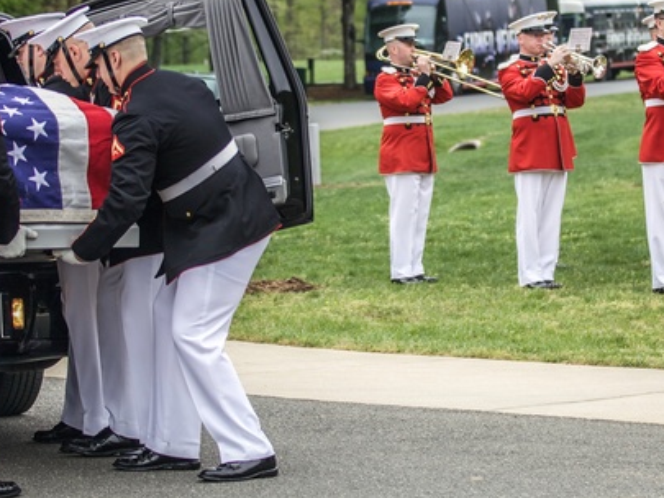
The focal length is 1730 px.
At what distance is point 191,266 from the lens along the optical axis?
7336mm

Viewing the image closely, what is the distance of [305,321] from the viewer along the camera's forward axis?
12.4 meters

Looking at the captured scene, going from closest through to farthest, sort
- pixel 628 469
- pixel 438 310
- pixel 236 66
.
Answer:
1. pixel 628 469
2. pixel 236 66
3. pixel 438 310

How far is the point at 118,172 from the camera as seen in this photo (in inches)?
284

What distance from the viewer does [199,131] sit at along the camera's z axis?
7.36 meters

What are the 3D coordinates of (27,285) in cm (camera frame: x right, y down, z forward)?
(-140, 17, 804)

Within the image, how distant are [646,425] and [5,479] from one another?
3.00m

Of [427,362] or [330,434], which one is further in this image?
[427,362]

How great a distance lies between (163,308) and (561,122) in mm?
6973

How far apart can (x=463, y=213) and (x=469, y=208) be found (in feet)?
1.68

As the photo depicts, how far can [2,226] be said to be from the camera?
726 centimetres

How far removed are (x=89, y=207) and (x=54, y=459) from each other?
124cm

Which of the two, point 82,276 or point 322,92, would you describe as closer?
point 82,276

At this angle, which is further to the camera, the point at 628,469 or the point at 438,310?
the point at 438,310

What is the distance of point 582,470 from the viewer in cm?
727

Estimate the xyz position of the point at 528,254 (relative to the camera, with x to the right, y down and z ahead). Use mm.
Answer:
(1566, 45, 13795)

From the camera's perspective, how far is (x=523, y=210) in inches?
544

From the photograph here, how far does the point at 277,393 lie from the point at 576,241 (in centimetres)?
761

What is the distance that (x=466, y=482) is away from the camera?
23.3ft

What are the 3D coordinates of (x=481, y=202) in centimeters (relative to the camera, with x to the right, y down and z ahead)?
(179, -56, 2078)

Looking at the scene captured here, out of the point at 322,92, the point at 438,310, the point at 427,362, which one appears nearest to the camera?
the point at 427,362

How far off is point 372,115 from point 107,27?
110 feet

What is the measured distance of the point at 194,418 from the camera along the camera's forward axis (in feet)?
25.6
